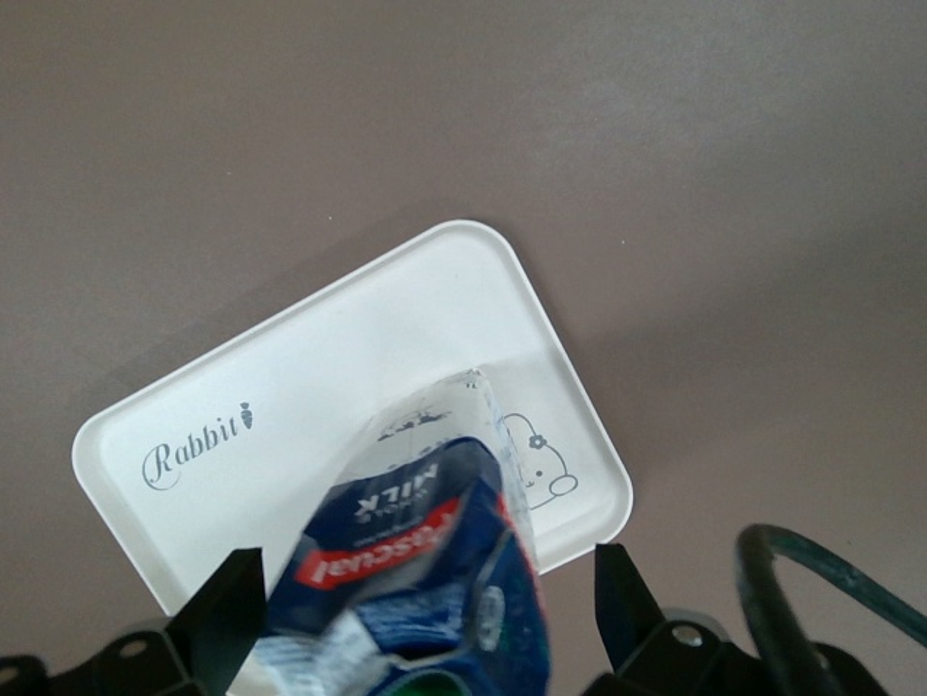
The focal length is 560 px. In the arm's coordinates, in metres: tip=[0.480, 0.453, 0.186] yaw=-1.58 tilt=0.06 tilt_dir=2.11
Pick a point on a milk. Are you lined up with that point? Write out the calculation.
Milk: pixel (420, 567)
Going straight down, the gripper lands at: (430, 554)
Offset right in the picture ≈ 0.002 m
Offset up in the picture ≈ 0.014 m, ignoring height (the point only appears below the landing spot because of the viewpoint)
Picture right, in the arm's axes = (cos(yaw), sin(yaw)) = (cos(-1.58), sin(-1.58)) = (-0.009, -1.000)
Picture up, in the arm's axes = (-sin(yaw), cos(yaw)) = (1.000, -0.009)
Move = offset right × picture right + offset up × picture up = 0.002 × (-0.009, -1.000) + 0.014 × (1.000, -0.009) = (0.014, -0.002) m
Target = tip + move = (0.480, 0.453) + (0.014, -0.002) = (0.494, 0.451) m
Length of the move = √(0.014² + (-0.002)²) = 0.014 m
Lined up (within 0.02 m)? 0.014 < 0.02, so yes
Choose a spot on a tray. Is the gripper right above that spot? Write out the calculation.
Tray: pixel (290, 377)
Going straight down, the gripper lands at: (430, 554)
Offset right in the picture ≈ -0.103 m
Offset up in the picture ≈ 0.018 m
Picture right, in the arm's axes = (cos(yaw), sin(yaw)) = (cos(-1.58), sin(-1.58)) = (-0.009, -1.000)
Picture up, in the arm's axes = (-sin(yaw), cos(yaw)) = (1.000, -0.009)
Move = offset right × picture right + offset up × picture up = -0.103 × (-0.009, -1.000) + 0.018 × (1.000, -0.009) = (0.019, 0.103) m
Target = tip + move = (0.480, 0.453) + (0.019, 0.103) = (0.499, 0.556) m
Length of the move = √(0.019² + 0.103²) = 0.105 m
Lined up (within 0.02 m)? 0.105 ≥ 0.02, so no
